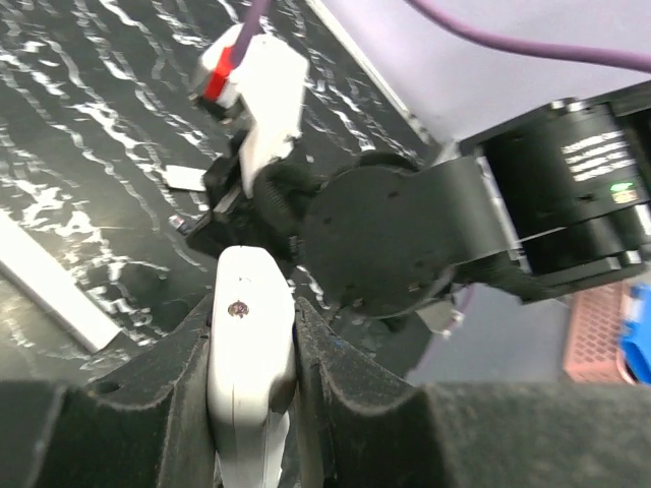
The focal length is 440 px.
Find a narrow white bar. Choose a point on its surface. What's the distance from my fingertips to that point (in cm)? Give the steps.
Where the fingertips would meet: pixel (255, 300), depth ~ 14.9 cm
Narrow white bar: pixel (14, 251), depth ~ 32.6 cm
Ahead = object depth - fingertip depth = 32.6 - 14.9 = 17.7 cm
Right of the fingertips ~ -18.3 cm
Down from the fingertips ~ -1.5 cm
Distance = sqrt(ahead**2 + right**2 + down**2) = sqrt(17.7**2 + (-18.3)**2 + (-1.5)**2) = 25.5 cm
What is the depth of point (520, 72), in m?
0.62
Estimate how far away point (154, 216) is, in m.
0.42
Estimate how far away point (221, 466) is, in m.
0.11
